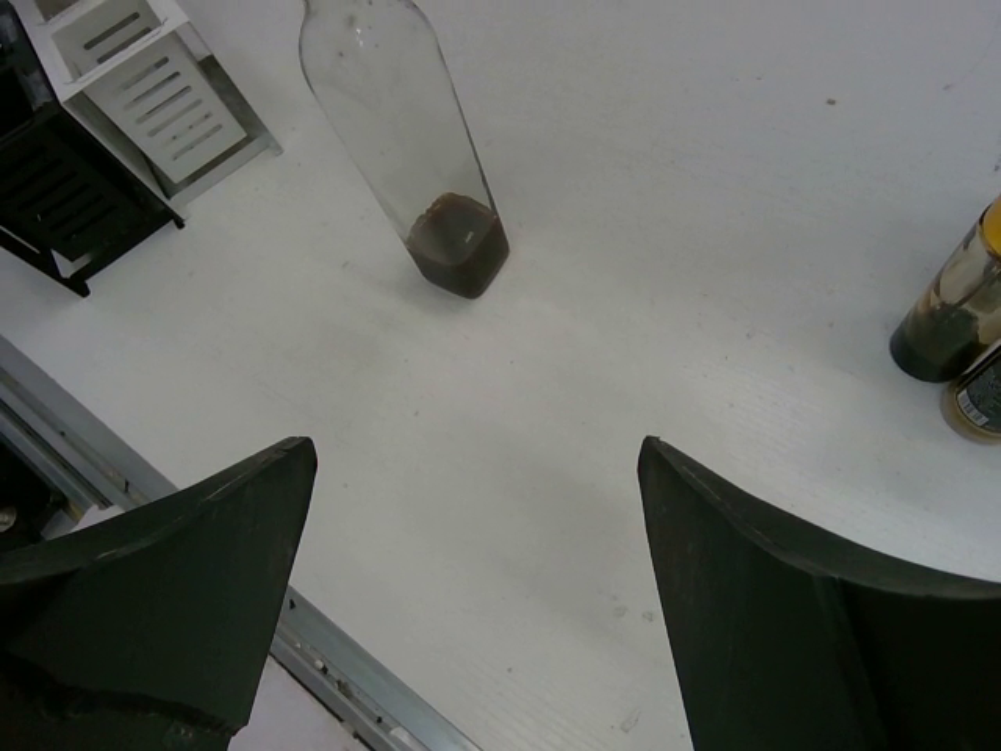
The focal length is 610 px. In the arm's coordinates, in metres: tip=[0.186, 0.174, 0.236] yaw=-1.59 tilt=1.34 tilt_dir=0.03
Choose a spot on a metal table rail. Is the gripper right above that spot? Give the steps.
Metal table rail: at (329, 657)
Going straight down, the gripper lands at: (581, 581)
Error right in the image ~ -0.151 m
Error up in the image ~ -0.039 m
Image right, in the arm's axes = (cos(yaw), sin(yaw)) = (cos(-1.59), sin(-1.59)) = (-0.019, -1.000)
Image up, in the arm's axes = (-sin(yaw), cos(yaw)) = (1.000, -0.019)
Move = error right * image right + error up * image up = -0.151 * (-0.019, -1.000) + (-0.039) * (1.000, -0.019) = (-0.036, 0.152) m
Target = tip + move = (0.186, 0.174) + (-0.036, 0.152) = (0.150, 0.326) m
Distance to move = sqrt((-0.036)**2 + 0.152**2) = 0.156 m
Lined up (within 0.02 m)? 0.156 >= 0.02, so no
